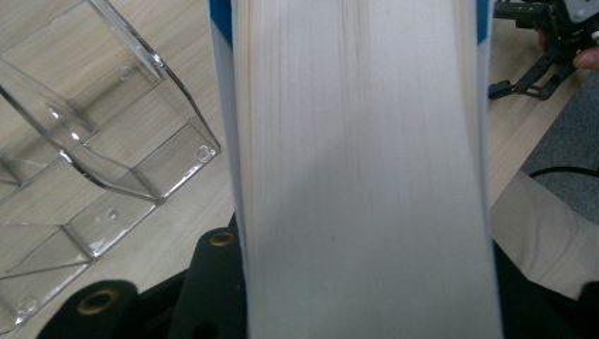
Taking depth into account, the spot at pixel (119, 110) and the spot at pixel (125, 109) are 0.6 centimetres apart.
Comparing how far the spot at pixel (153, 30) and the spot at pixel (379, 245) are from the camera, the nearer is the spot at pixel (379, 245).
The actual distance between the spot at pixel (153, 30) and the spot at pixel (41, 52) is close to 11.5 centimetres.
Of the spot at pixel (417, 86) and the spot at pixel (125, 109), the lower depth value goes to the spot at pixel (417, 86).
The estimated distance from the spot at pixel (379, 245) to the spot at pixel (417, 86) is 3.4 centimetres.
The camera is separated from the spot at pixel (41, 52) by 31.9 centimetres.
